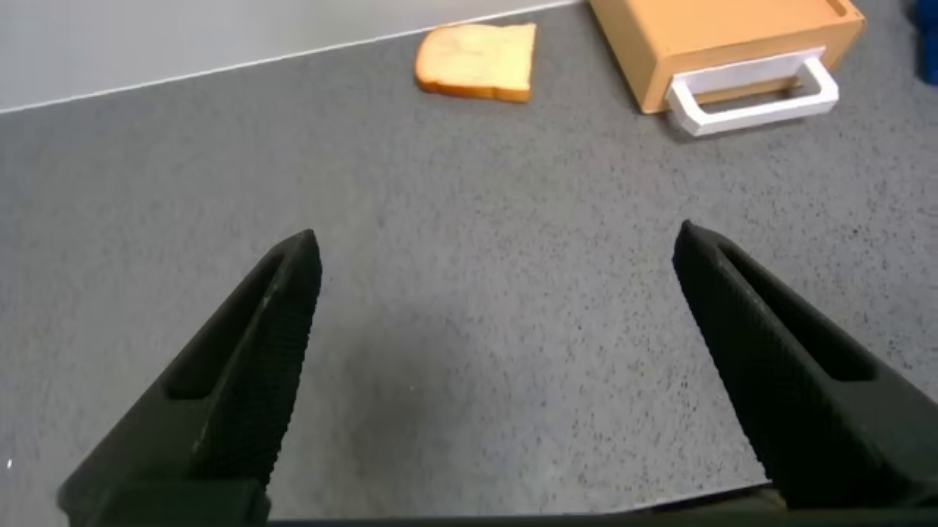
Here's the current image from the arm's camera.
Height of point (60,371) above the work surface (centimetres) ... 0.0
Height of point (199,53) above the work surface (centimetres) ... 2.6
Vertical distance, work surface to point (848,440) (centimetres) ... 31.3
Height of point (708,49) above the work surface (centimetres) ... 7.6
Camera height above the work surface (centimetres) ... 38.9
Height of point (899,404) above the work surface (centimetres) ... 31.2
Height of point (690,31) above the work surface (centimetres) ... 7.4
